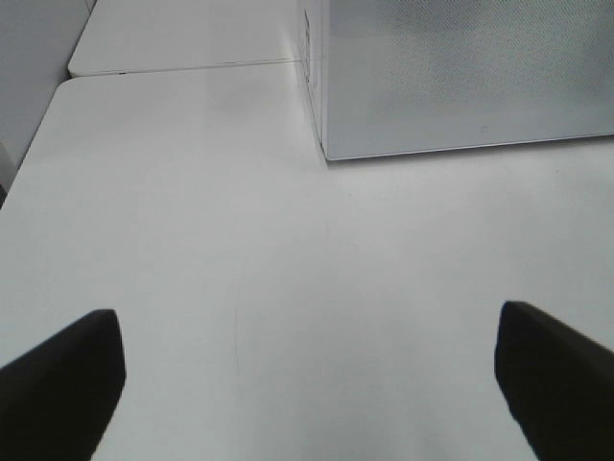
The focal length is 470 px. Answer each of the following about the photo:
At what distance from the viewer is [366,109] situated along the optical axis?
0.496 m

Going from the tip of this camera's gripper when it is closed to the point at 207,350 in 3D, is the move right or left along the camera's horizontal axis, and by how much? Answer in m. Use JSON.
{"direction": "left", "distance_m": 0.081}

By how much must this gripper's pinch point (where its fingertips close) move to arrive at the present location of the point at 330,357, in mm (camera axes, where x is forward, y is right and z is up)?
(265, 21, -88)

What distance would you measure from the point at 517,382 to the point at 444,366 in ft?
0.941

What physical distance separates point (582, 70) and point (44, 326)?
0.569 m

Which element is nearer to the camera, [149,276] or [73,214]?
[149,276]

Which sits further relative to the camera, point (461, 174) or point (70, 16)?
point (70, 16)

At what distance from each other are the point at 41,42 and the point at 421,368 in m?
0.638

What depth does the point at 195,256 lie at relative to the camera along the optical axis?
0.465 meters

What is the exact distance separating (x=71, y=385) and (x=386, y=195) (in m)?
0.443

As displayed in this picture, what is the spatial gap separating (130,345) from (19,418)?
34.5 centimetres

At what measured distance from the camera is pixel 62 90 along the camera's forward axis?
0.687 metres

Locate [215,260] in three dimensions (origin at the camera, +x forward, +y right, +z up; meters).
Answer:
(0.461, -0.088, -0.050)

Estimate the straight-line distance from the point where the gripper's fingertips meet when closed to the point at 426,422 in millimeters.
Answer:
274

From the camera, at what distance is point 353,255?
1.504ft

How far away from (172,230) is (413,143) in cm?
28.2

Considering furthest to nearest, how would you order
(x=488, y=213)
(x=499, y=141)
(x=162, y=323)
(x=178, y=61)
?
(x=178, y=61)
(x=499, y=141)
(x=488, y=213)
(x=162, y=323)

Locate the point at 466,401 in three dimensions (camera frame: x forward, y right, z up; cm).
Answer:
(35.8, 12.1, -14.4)

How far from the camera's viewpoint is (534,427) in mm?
105

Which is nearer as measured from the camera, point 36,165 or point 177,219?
point 177,219

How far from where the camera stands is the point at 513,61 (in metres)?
0.471

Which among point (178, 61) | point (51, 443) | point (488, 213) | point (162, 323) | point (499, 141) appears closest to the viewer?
point (51, 443)

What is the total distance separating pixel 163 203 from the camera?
0.520 meters

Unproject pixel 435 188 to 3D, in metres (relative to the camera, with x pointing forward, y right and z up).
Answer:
(0.519, 0.142, 0.023)

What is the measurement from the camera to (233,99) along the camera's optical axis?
65.6cm

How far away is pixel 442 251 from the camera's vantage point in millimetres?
459

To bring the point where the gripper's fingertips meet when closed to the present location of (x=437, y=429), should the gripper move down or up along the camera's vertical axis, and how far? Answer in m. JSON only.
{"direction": "down", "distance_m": 0.127}
